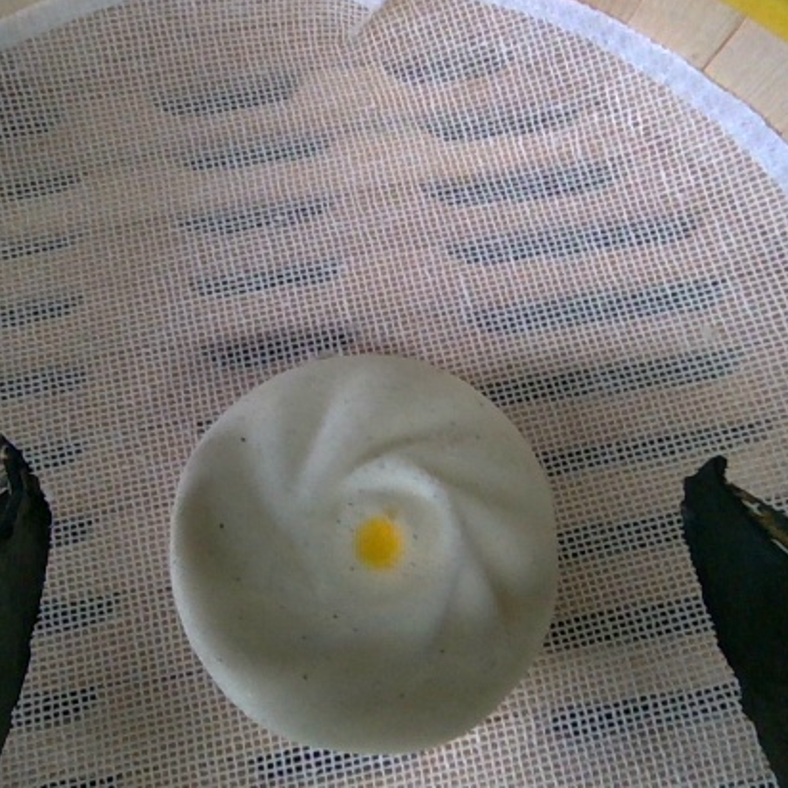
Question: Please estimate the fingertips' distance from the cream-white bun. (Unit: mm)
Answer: 11 mm

